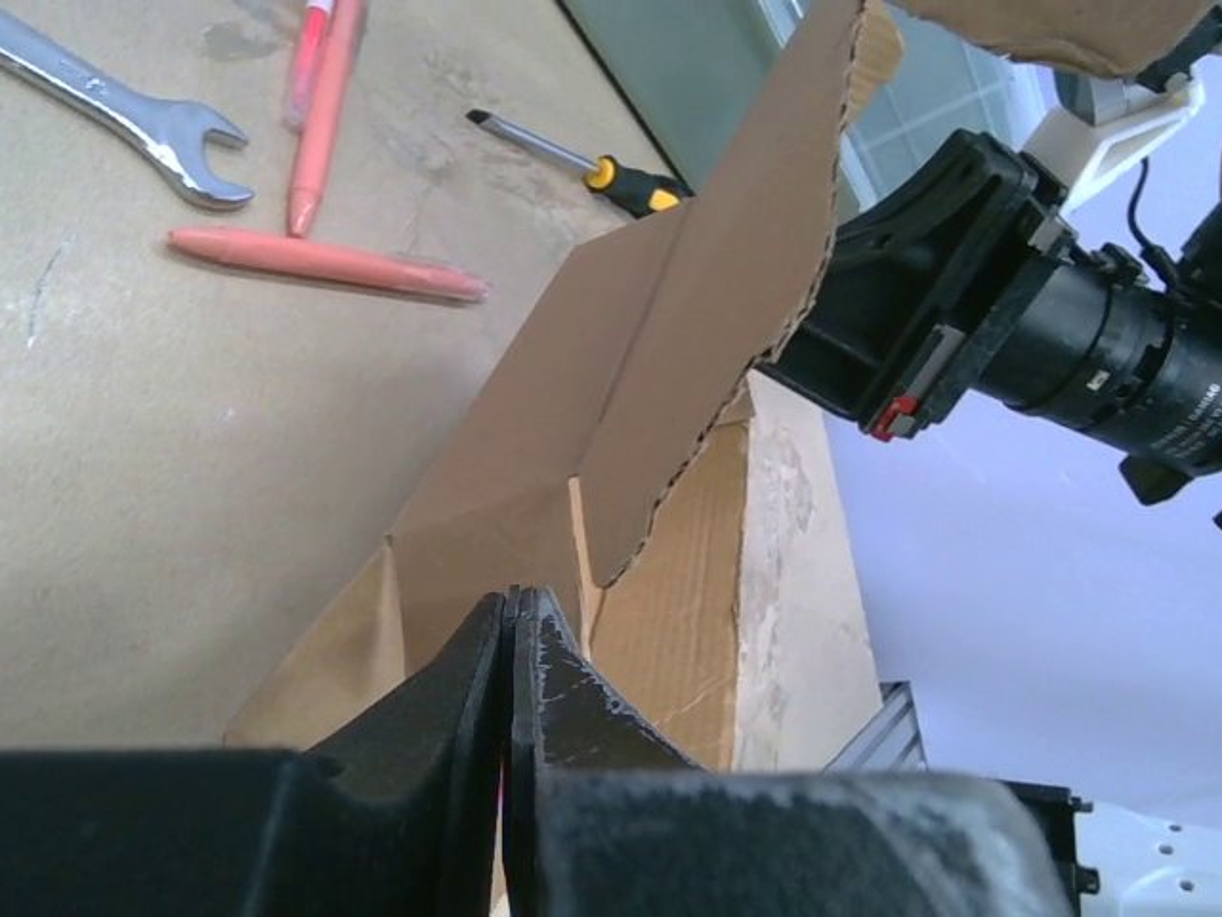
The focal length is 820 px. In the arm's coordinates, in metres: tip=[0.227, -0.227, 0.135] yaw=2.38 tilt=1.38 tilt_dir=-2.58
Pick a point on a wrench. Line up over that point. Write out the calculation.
Wrench: pixel (170, 128)
Where the gripper would land: (162, 673)
Offset right in the image ≈ -0.037 m
Offset up in the image ≈ 0.156 m
Image right, in the arm's axes = (cos(yaw), sin(yaw)) = (cos(2.38), sin(2.38)) = (-0.724, 0.690)
Image up, in the arm's axes = (-sin(yaw), cos(yaw)) = (-0.690, -0.724)
Move = offset right × image right + offset up × image up = -0.037 × (-0.724, 0.690) + 0.156 × (-0.690, -0.724) = (-0.081, -0.138) m
Target = tip + move = (0.227, -0.227) + (-0.081, -0.138) = (0.146, -0.365) m
Distance to move = √((-0.081)² + (-0.138)²) = 0.160 m
Lined up before the move (within 0.02 m)? 0.160 ≥ 0.02, so no
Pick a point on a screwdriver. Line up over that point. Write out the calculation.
Screwdriver: pixel (642, 191)
Where the gripper would land: (162, 673)
Offset right in the image ≈ 0.212 m
Offset up in the image ≈ 0.303 m
Image right, in the arm's axes = (cos(yaw), sin(yaw)) = (cos(2.38), sin(2.38)) = (-0.724, 0.690)
Image up, in the arm's axes = (-sin(yaw), cos(yaw)) = (-0.690, -0.724)
Move = offset right × image right + offset up × image up = 0.212 × (-0.724, 0.690) + 0.303 × (-0.690, -0.724) = (-0.363, -0.073) m
Target = tip + move = (0.227, -0.227) + (-0.363, -0.073) = (-0.136, -0.300) m
Distance to move = √((-0.363)² + (-0.073)²) = 0.370 m
Lined up before the move (within 0.02 m)? 0.370 ≥ 0.02, so no
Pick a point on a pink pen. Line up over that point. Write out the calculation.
Pink pen: pixel (294, 123)
Where the gripper would land: (162, 673)
Offset right in the image ≈ 0.003 m
Offset up in the image ≈ 0.194 m
Image right, in the arm's axes = (cos(yaw), sin(yaw)) = (cos(2.38), sin(2.38)) = (-0.724, 0.690)
Image up, in the arm's axes = (-sin(yaw), cos(yaw)) = (-0.690, -0.724)
Move = offset right × image right + offset up × image up = 0.003 × (-0.724, 0.690) + 0.194 × (-0.690, -0.724) = (-0.136, -0.138) m
Target = tip + move = (0.227, -0.227) + (-0.136, -0.138) = (0.091, -0.365) m
Distance to move = √((-0.136)² + (-0.138)²) = 0.194 m
Lined up before the move (within 0.02 m)? 0.194 ≥ 0.02, so no
